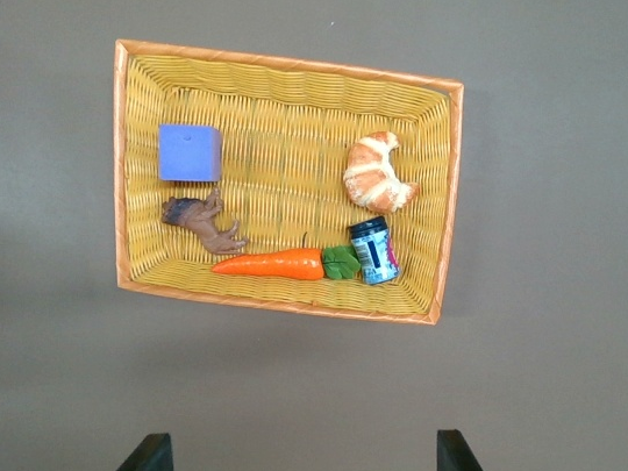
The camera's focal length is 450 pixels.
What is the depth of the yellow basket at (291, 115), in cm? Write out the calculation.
True span ~ 38.8 cm
Edge pixels: (115, 165), (456, 203)
Span in pixels = sqrt((456 - 115)**2 + (203 - 165)**2) = 343 px
Distance from the camera = focal length * true span / span in pixels = 450 * 38.8 / 343 = 50.9 cm
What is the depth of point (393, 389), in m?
0.607
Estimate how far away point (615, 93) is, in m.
0.558
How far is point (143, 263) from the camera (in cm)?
54.6
